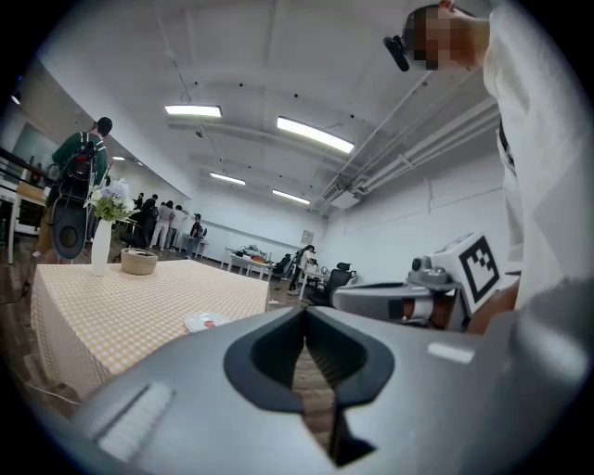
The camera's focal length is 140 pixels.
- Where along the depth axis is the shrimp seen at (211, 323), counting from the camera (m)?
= 0.36
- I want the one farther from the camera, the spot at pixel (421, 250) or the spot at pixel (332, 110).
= spot at pixel (332, 110)
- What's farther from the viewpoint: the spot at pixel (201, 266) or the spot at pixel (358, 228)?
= spot at pixel (358, 228)
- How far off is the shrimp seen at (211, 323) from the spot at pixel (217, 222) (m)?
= 5.54
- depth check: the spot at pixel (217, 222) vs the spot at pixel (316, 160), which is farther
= spot at pixel (217, 222)
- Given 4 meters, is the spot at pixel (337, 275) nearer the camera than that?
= Yep.
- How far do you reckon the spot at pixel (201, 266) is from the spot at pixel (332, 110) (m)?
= 3.07
